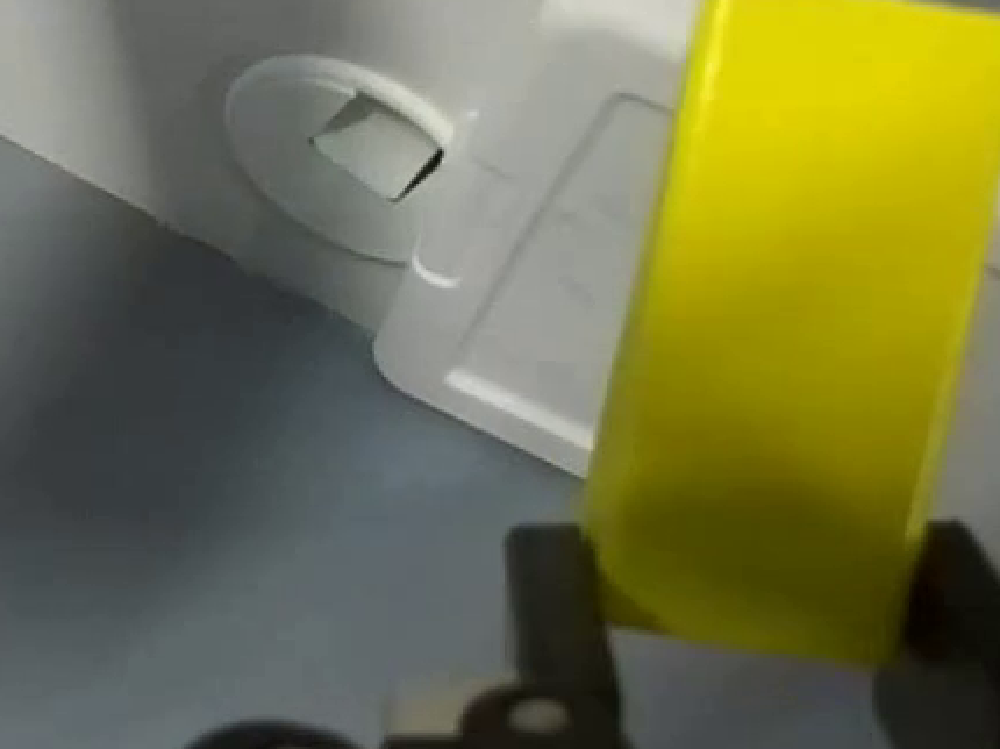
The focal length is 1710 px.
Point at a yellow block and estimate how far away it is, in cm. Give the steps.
Location: (845, 122)
Opposite edges: (638, 279), (964, 356)
Span in the image = √((964 - 638)² + (356 - 279)²) = 335 px
Actual span ≈ 3.1 cm
Depth = focal length · actual span / span in the image = 1710 · 3.1 / 335 = 15.8 cm
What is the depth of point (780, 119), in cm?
15.4
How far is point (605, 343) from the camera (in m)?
0.492
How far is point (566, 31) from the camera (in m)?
0.388
